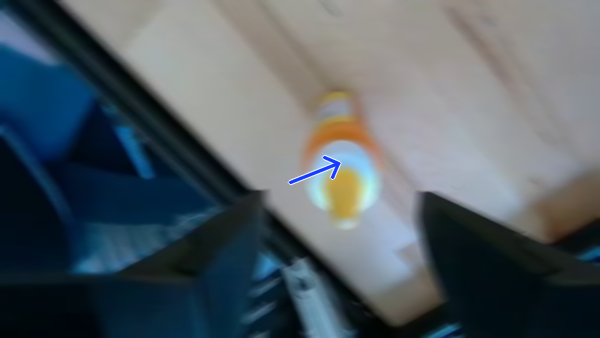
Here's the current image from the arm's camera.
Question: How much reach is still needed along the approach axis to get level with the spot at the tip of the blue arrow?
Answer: 0.031 metres

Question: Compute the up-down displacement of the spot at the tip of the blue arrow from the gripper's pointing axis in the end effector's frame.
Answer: up 0.002 metres

